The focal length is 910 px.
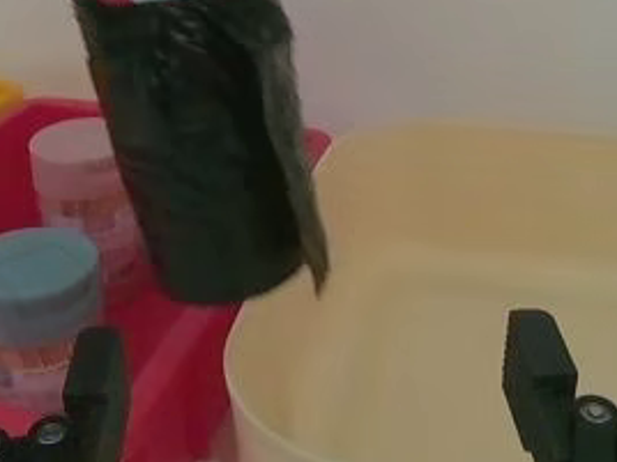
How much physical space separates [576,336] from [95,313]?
22.6cm

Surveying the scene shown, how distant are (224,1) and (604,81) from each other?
1.073 ft

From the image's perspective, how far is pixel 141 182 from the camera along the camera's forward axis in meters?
0.22

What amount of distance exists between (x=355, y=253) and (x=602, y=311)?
121mm

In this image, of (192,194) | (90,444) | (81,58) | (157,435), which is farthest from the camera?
(81,58)

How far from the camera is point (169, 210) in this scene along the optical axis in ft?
0.73

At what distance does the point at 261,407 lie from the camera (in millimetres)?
335

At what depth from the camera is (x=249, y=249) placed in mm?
230

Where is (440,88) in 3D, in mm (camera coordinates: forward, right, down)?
(500, 73, -79)

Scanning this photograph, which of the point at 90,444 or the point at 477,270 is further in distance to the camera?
the point at 477,270

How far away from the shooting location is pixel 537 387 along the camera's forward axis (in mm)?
164

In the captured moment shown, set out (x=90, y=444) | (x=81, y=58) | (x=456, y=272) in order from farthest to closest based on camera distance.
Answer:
(x=81, y=58) → (x=456, y=272) → (x=90, y=444)

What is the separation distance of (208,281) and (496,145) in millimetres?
254

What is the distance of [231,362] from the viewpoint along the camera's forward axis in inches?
11.41

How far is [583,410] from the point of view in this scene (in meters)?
0.15

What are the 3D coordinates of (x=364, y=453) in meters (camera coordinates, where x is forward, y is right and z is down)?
(0.371, 0.022, 0.088)

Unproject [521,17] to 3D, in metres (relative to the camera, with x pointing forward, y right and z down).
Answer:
(0.469, 0.111, -0.112)

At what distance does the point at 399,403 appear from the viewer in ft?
1.29

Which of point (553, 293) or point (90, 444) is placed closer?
point (90, 444)

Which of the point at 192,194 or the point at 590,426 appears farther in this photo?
the point at 192,194

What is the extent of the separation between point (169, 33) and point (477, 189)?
288 mm

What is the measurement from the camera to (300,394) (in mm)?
389

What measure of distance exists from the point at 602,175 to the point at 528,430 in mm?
304
